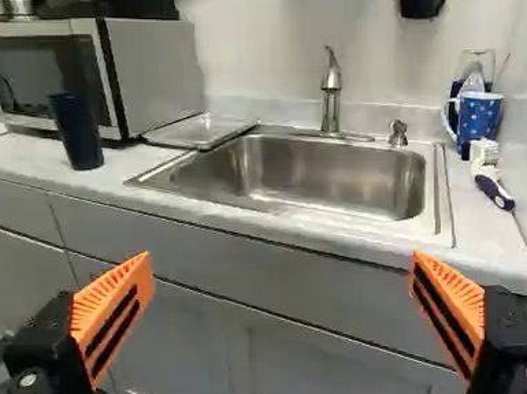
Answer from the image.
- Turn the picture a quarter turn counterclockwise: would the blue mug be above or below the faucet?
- above
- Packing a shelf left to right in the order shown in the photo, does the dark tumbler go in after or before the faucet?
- before
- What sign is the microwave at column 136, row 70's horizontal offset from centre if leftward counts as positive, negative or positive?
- positive
